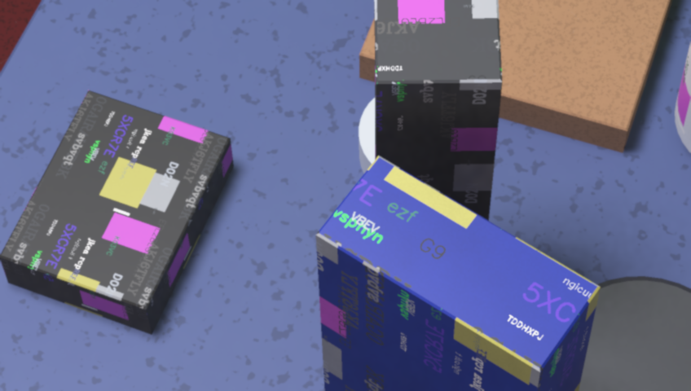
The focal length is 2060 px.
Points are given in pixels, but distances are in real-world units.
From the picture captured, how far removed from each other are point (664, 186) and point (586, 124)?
45 mm

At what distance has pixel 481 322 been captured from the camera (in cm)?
68.7

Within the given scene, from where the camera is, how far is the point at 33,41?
3.124 ft

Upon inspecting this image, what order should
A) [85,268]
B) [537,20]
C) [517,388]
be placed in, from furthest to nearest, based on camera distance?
[537,20]
[85,268]
[517,388]

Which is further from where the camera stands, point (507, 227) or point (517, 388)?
point (507, 227)

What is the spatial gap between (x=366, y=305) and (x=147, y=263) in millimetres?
167

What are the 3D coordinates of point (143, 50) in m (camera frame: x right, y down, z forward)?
(-0.093, -0.067, 0.949)

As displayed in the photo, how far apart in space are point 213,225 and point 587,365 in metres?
0.181

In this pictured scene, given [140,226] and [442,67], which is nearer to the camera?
[442,67]

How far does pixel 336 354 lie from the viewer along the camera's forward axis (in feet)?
2.567

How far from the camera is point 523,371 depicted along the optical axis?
2.255 feet

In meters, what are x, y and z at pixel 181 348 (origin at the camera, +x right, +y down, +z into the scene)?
(-0.070, 0.065, 0.876)

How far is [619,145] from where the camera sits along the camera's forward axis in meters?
0.913

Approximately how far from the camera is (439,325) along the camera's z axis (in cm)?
70.0

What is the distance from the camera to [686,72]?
2.906 ft

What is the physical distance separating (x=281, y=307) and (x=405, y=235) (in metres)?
0.190

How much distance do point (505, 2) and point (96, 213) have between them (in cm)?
21.0

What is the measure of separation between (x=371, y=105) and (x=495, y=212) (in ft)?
0.236

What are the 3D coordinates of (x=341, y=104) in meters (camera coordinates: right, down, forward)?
(-0.002, -0.041, 0.933)

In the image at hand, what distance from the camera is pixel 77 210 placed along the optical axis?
0.879 metres

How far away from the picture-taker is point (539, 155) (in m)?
0.919

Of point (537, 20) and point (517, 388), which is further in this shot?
point (537, 20)

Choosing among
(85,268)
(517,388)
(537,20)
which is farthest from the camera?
(537,20)
